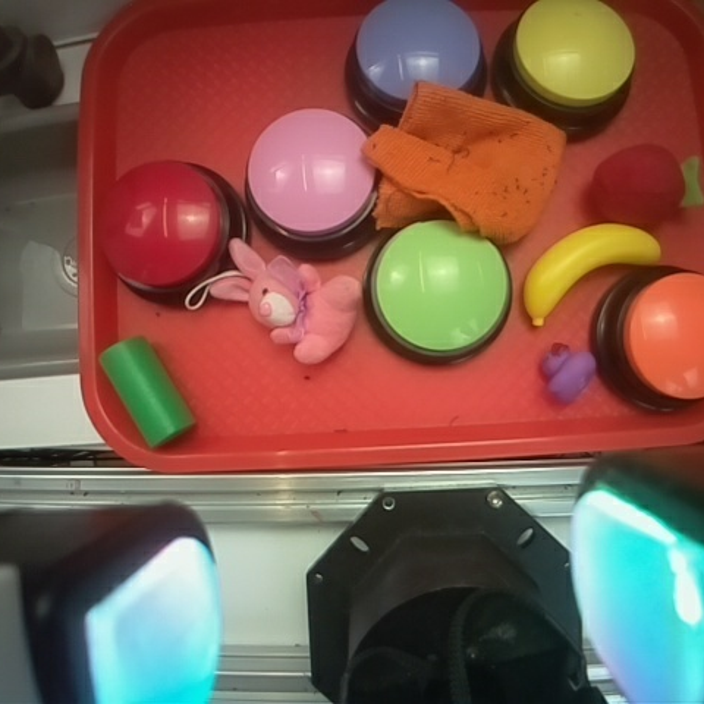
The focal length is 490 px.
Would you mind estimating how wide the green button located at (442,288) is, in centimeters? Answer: 8.2 cm.
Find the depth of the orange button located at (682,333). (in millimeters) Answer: 259 mm.
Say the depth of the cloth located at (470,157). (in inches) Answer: 11.0 in.
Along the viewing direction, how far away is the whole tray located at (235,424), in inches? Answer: 11.2 in.
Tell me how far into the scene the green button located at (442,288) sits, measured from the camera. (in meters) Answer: 0.264 m.
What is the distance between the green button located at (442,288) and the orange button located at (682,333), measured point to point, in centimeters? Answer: 13.4 cm.
